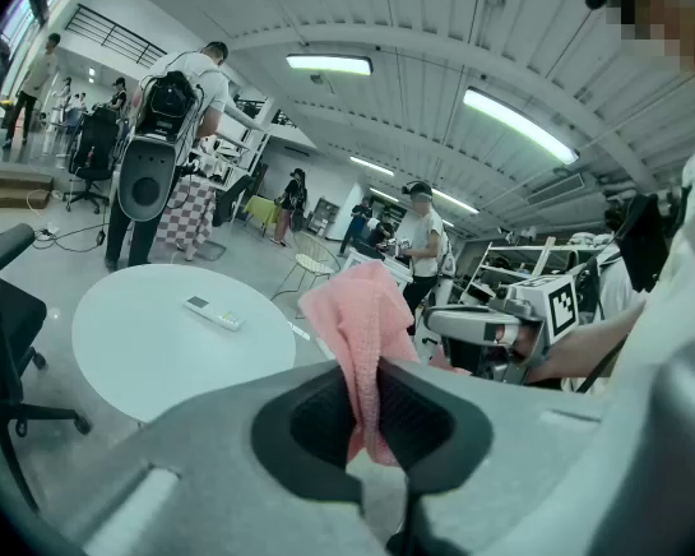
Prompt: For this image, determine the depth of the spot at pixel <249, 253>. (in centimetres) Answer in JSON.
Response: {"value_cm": 260.6}

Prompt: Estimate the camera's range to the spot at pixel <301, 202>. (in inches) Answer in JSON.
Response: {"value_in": 141.8}

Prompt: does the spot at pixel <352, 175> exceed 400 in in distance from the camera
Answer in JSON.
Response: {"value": false}

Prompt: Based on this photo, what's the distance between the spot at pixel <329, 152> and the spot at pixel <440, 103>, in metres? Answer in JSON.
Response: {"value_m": 3.003}

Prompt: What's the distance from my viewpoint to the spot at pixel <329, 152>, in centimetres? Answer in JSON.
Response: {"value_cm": 412.9}

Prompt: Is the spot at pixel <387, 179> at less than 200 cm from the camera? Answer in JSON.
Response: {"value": false}

